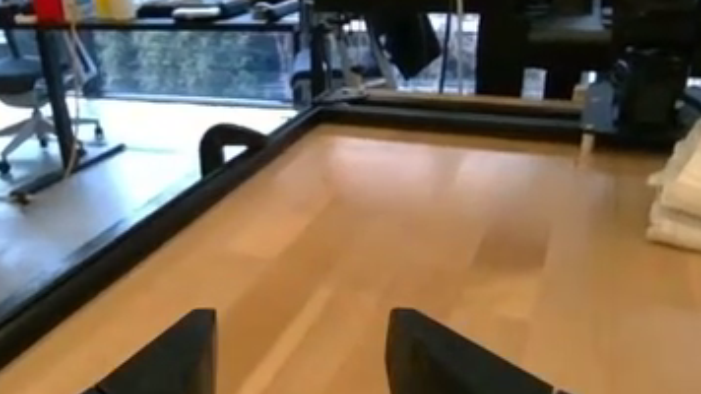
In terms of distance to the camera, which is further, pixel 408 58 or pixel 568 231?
pixel 408 58

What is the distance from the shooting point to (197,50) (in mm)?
3408

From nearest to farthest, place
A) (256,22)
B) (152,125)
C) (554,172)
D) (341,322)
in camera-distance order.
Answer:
(341,322) → (554,172) → (256,22) → (152,125)

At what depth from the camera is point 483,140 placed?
734 mm

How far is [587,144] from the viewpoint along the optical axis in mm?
709

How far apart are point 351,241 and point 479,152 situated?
0.789 ft

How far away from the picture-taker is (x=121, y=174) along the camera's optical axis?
2.773 m

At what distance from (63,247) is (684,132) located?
6.563 ft

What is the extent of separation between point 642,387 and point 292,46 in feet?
10.159

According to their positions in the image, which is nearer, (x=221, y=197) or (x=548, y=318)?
(x=548, y=318)

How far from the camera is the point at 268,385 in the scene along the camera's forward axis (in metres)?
0.353

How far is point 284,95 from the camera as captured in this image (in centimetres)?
344.5

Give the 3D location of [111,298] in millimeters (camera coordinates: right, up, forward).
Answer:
(-170, -72, 431)

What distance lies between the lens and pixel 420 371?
0.091 meters

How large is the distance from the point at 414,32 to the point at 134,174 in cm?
135.7

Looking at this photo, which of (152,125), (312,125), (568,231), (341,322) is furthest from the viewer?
(152,125)

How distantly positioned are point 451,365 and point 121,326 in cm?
36.1

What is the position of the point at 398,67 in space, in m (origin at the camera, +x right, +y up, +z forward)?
(0.194, 0.557, 2.865)

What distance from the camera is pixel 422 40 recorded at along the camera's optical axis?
2764 mm

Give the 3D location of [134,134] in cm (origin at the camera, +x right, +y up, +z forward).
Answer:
(-111.5, 32.3, 318.4)

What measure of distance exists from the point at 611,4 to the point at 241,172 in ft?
1.135

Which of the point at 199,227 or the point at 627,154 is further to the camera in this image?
the point at 627,154

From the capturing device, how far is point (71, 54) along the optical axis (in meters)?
2.742
